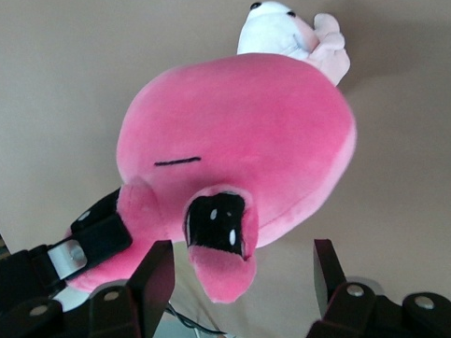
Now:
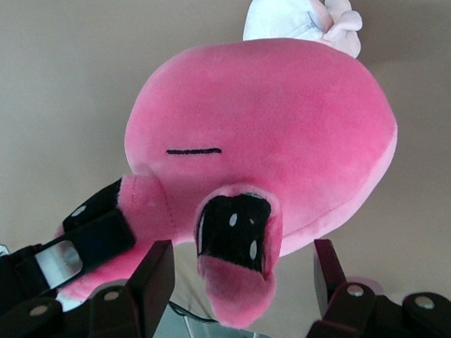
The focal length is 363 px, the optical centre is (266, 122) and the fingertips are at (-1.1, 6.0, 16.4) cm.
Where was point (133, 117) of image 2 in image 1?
[122, 136]
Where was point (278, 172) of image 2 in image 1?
[250, 171]
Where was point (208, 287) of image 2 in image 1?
[198, 271]
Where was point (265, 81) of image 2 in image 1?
[233, 95]
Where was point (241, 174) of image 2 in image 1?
[219, 176]
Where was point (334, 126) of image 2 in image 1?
[296, 127]
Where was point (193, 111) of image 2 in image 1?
[174, 127]
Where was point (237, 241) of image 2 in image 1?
[218, 231]
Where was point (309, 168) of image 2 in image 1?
[277, 165]
